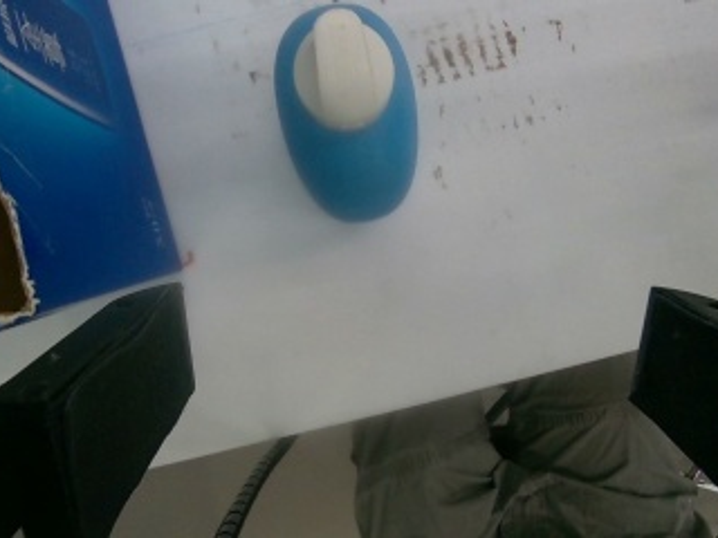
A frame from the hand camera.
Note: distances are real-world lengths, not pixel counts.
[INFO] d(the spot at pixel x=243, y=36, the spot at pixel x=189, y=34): 3.7 cm
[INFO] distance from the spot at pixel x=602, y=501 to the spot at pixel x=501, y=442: 10.5 cm
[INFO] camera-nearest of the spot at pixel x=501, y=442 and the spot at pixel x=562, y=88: The spot at pixel x=562, y=88
